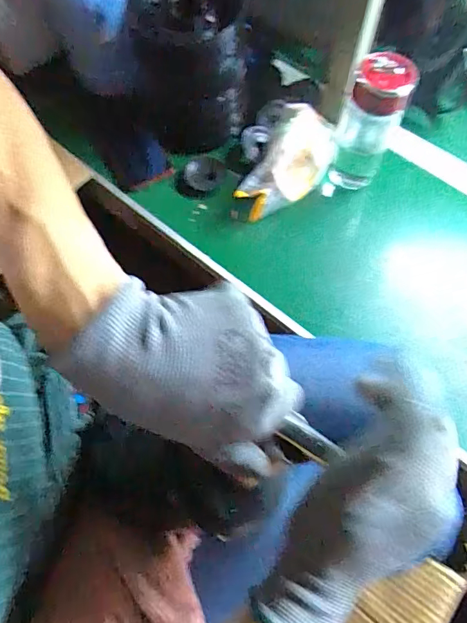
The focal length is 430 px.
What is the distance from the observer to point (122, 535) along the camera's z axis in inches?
14.37

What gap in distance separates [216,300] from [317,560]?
0.153m

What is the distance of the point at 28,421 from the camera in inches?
12.62

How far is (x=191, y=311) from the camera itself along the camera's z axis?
222 millimetres

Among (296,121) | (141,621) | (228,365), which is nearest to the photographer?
(228,365)

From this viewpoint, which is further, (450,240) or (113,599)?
(450,240)

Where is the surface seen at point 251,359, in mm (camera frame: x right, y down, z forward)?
(9, 24, 217)

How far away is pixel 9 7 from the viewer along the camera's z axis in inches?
26.35

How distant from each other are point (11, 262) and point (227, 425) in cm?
13.6

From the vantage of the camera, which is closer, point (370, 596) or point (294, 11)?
point (370, 596)

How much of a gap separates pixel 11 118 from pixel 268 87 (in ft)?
2.109

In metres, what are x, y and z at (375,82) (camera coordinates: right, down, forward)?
(0.166, -0.267, 0.504)

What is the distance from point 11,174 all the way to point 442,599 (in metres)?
0.562

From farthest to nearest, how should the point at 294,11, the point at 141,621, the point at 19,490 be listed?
1. the point at 294,11
2. the point at 141,621
3. the point at 19,490

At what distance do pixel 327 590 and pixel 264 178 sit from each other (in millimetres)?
484

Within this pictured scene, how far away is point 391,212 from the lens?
2.092 feet

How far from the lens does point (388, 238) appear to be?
2.075ft

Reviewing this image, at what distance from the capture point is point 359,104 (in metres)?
0.536

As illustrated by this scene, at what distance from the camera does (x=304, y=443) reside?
0.961ft

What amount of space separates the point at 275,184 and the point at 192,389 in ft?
1.420

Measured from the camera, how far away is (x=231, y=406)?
0.218 m

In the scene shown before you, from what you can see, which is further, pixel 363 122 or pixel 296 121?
pixel 296 121

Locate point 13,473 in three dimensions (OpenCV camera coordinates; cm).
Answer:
(-14.5, 10.7, 28.5)
